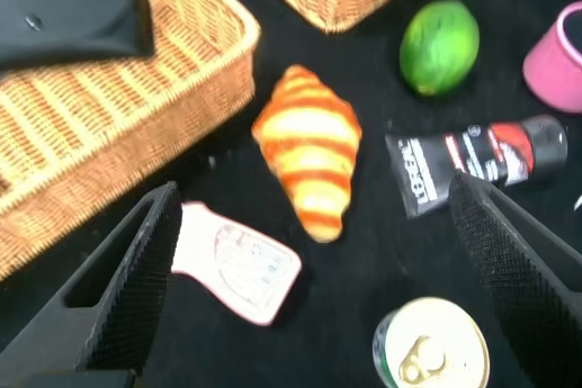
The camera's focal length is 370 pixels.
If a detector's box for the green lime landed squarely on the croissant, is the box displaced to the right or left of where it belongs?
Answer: left
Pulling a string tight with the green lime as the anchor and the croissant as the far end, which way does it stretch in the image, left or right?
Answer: left
